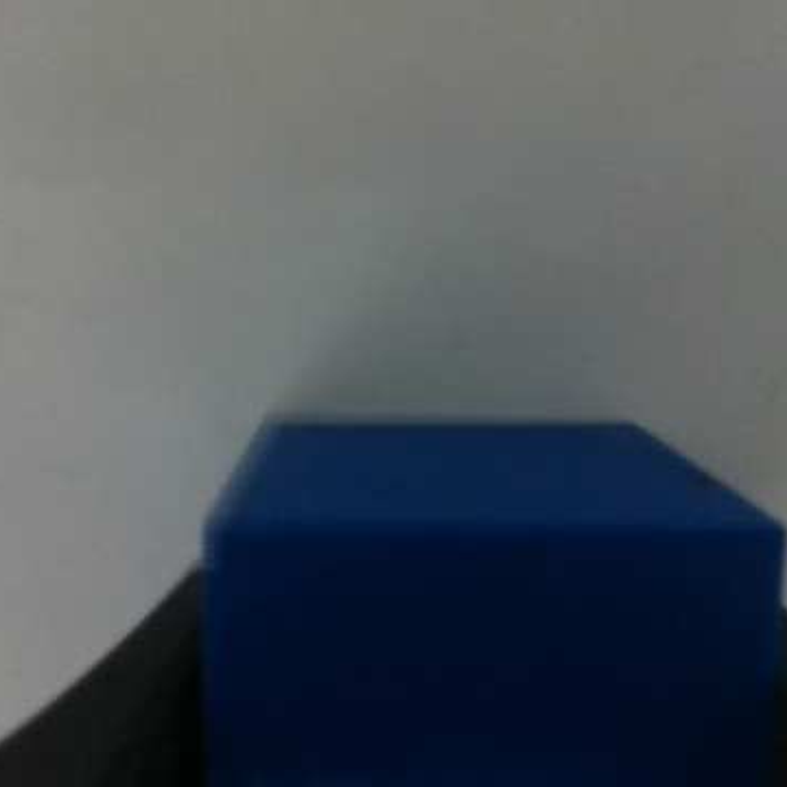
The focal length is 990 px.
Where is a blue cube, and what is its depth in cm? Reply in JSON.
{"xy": [490, 613], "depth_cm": 9.3}
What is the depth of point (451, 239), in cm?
14.5
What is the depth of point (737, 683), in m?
0.094
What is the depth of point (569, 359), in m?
0.148
